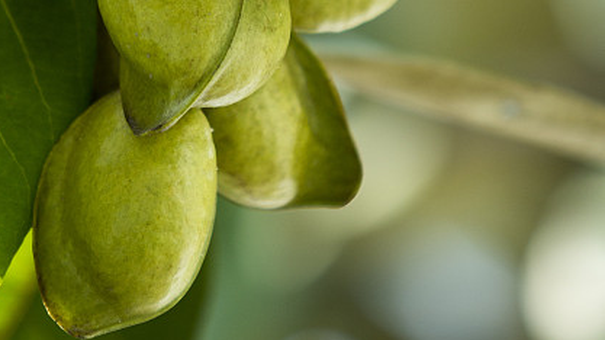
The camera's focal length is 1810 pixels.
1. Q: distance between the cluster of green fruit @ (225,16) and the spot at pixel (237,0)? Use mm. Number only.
5
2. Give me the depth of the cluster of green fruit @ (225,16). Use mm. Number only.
372
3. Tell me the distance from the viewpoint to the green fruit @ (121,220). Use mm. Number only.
381
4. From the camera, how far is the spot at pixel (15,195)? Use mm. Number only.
402
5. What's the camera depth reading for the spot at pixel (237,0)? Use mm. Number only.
374
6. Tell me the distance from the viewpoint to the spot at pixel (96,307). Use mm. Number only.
388
